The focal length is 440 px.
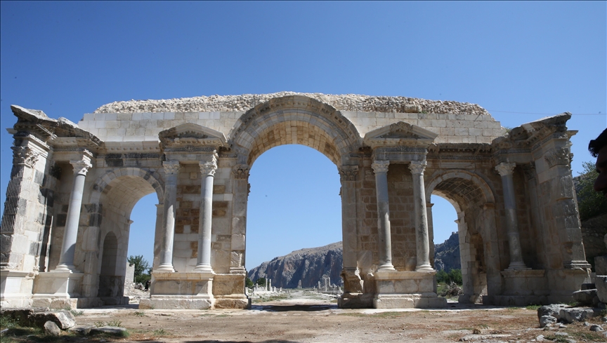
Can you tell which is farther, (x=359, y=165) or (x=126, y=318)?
(x=359, y=165)

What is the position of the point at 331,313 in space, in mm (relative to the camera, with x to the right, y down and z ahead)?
(782, 3921, 12172)

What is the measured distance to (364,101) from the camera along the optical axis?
1761cm

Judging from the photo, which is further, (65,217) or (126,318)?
(65,217)

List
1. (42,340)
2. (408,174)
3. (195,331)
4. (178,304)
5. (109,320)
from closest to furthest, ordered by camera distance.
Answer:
(42,340)
(195,331)
(109,320)
(178,304)
(408,174)

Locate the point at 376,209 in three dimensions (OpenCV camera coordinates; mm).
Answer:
(2600, 1356, 15828)

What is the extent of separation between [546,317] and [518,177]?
972cm

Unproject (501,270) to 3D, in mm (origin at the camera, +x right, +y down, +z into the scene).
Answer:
(7119, 3566, 15938)

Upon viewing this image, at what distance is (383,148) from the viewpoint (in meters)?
15.5

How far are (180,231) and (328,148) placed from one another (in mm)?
6726

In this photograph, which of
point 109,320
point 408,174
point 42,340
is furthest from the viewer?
point 408,174

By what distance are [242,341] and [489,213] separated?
12461 millimetres

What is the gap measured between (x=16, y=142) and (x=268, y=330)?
1102cm

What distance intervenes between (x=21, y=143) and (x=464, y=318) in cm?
1408

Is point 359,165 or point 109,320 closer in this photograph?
point 109,320

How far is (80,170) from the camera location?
15367mm

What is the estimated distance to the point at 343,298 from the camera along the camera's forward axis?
47.9ft

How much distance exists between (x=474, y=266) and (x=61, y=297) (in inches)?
608

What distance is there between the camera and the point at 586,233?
26094 mm

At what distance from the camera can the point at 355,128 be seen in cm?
1599

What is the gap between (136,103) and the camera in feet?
58.8

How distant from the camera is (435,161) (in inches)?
656

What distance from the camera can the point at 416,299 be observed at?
1388 cm
